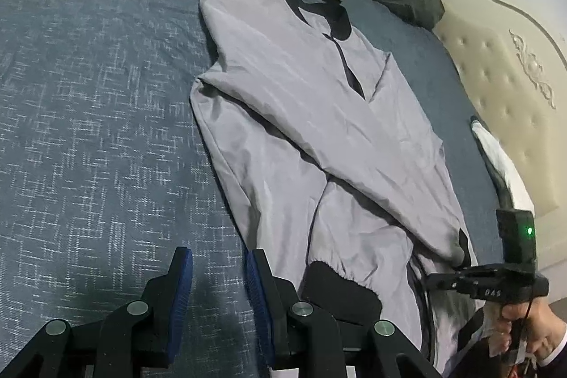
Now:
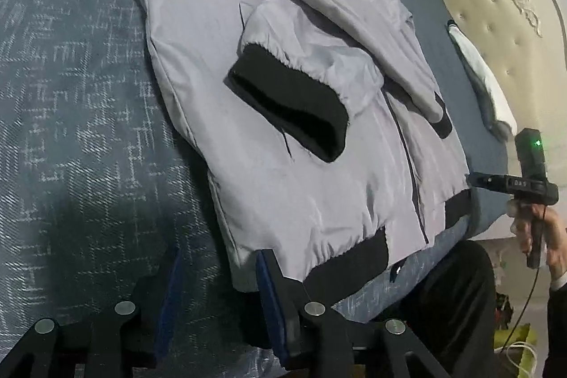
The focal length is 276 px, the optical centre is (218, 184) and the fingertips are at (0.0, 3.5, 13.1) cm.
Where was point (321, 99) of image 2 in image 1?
[364, 307]
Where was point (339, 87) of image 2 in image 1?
[380, 288]
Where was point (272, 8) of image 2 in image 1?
[332, 208]
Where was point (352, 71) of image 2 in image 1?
[390, 263]
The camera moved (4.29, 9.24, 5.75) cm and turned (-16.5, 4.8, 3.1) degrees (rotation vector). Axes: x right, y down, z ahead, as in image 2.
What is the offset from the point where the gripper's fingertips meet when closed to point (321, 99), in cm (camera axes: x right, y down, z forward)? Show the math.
In image 1: (364, 307)
Lens distortion: too large to triangulate
Depth by eye ≈ 16.7 cm
Right of the camera ≈ 6.8 cm
Down from the camera ≈ -5.6 cm
From the fingertips = (right, down, depth) - fingertips = (6.8, -5.6, 16.7) - (0.0, 3.5, 13.1) = (6.8, -9.1, 3.6) cm
Between the fingers? no
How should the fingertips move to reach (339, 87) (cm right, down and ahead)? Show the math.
In image 1: (380, 288)
Lens distortion: too large to triangulate
Depth by eye ≈ 18.0 cm
Right of the camera ≈ 8.9 cm
Down from the camera ≈ -7.1 cm
From the fingertips = (right, down, depth) - fingertips = (8.9, -7.1, 18.0) - (0.0, 3.5, 13.1) = (8.9, -10.6, 4.9) cm
Between the fingers? no
